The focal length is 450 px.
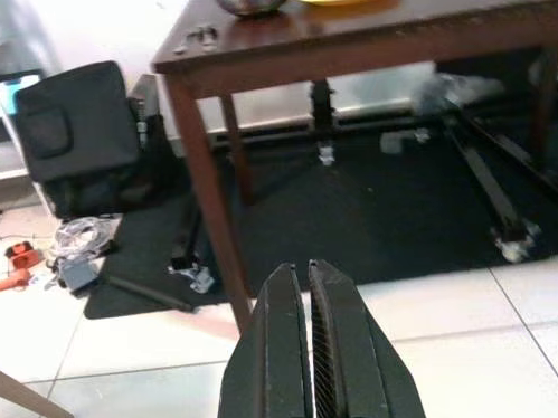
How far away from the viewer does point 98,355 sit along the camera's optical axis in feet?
3.401

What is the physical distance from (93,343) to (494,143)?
122.5 centimetres

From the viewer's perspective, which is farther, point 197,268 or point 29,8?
point 29,8

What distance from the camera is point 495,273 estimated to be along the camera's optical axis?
3.646 feet

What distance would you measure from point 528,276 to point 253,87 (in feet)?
2.655

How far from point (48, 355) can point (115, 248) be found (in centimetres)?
39.2

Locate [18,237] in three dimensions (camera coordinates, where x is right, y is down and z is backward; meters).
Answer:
(-0.886, 0.096, -1.493)

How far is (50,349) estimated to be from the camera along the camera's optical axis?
106.6 cm

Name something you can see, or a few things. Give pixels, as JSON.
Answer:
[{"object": "dark table", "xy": [365, 22]}]

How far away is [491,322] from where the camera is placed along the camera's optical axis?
3.261ft

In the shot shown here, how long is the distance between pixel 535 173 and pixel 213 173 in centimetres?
88.2

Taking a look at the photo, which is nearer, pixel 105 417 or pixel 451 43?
pixel 451 43

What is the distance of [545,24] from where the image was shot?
0.668 metres

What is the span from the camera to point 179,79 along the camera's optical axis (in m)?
0.685

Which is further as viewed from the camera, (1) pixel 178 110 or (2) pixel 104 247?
(2) pixel 104 247

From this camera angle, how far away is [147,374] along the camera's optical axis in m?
0.979

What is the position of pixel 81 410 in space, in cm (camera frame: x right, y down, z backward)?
(-41.7, 42.5, -92.4)

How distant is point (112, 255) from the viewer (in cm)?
133.8
